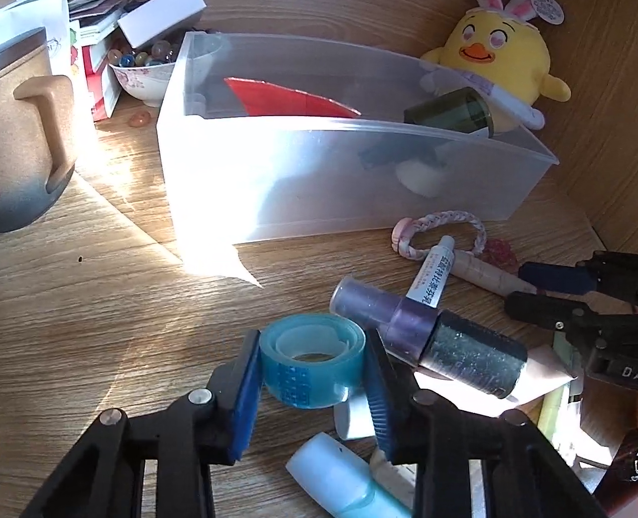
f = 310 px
Query: Along the viewing direction, how far away is the wooden desk at (x=63, y=313) in centimeters?
Result: Approximately 11.2 cm.
Query: Along the viewing direction, how far away is the surface at (x=375, y=165) in centimeters?
Result: Approximately 13.7 cm.
Query: Along the viewing direction, how far away is the surface at (x=466, y=260) in centimeters?
Result: Approximately 17.1 cm.
Query: Along the viewing direction, how far away is the surface at (x=261, y=474) in centimeters?
Result: Approximately 9.6 cm.
Query: Along the viewing direction, how far away is the surface at (x=96, y=144) in centimeters?
Result: Approximately 19.2 cm.
Query: Along the viewing direction, how far away is the surface at (x=95, y=150) in centimeters?
Result: Approximately 18.7 cm.
